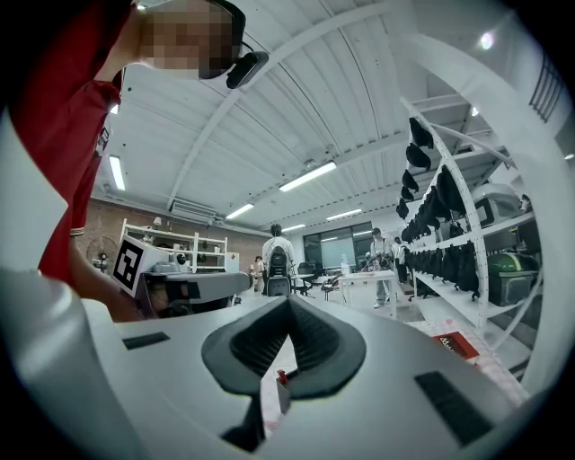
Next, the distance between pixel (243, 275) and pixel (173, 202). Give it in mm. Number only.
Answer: 4480
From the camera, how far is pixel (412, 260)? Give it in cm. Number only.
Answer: 146.8
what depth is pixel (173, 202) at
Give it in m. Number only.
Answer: 3.157
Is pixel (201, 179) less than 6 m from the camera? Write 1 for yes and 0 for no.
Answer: 1
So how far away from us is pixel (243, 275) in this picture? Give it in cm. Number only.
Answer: 15.4
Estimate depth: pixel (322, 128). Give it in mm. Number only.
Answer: 1812
